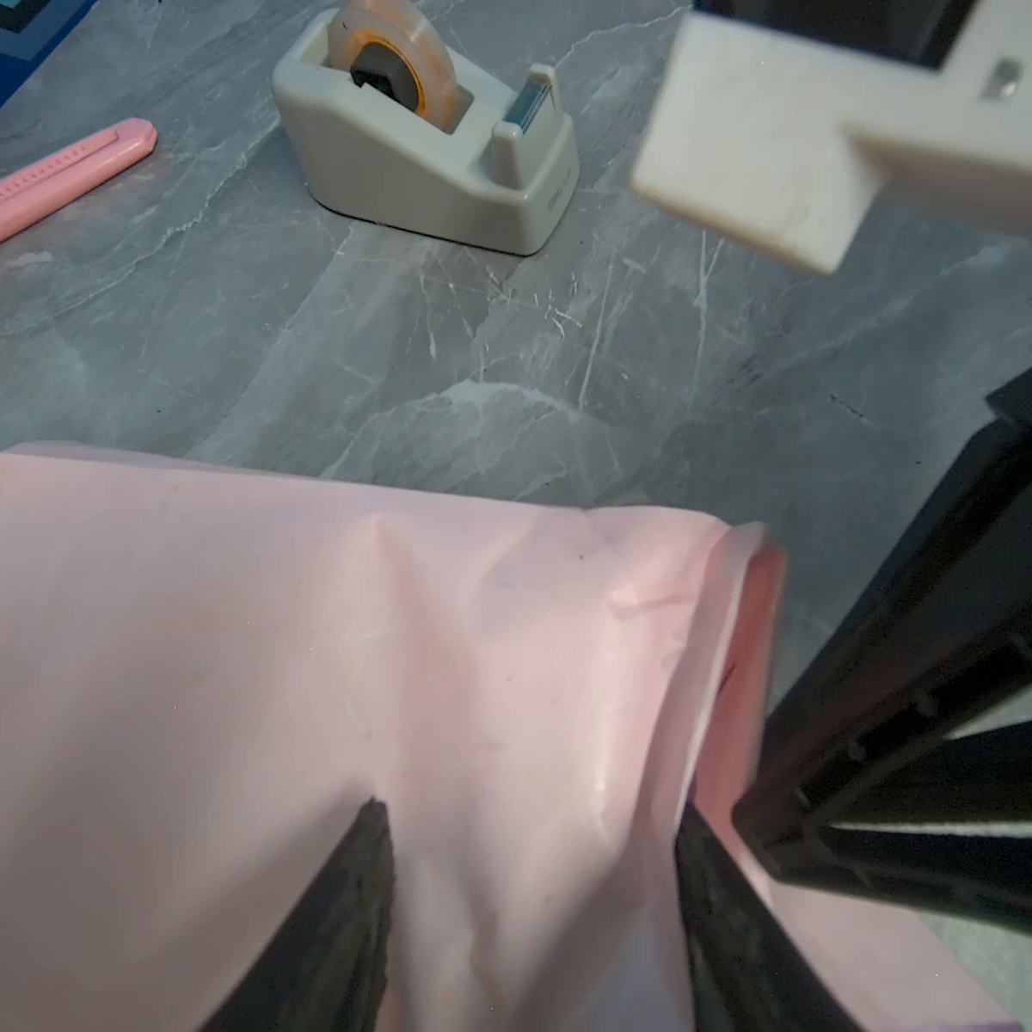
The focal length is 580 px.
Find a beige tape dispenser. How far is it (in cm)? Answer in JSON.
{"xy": [439, 152], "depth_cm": 22.1}
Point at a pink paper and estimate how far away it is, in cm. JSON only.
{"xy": [112, 672], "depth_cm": 11.4}
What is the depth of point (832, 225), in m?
0.070
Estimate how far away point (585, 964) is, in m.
0.084
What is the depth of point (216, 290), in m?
0.255
